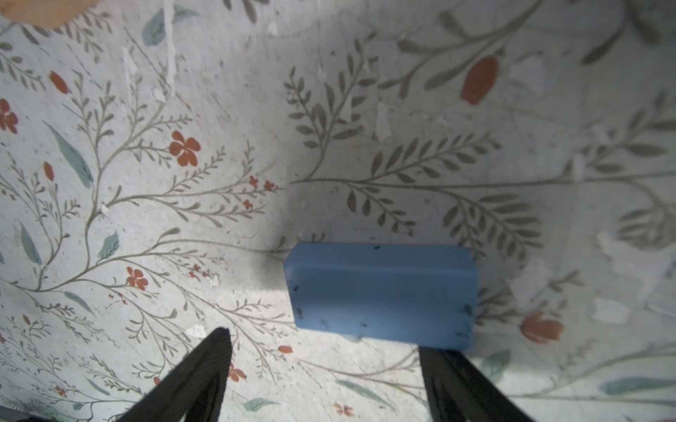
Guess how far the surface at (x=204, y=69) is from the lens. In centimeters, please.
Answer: 8.1 centimeters.
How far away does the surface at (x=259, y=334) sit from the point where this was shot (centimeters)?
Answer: 12.3 centimeters.
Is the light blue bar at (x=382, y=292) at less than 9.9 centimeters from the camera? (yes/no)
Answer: Yes.
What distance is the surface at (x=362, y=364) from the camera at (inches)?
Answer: 4.4 inches.
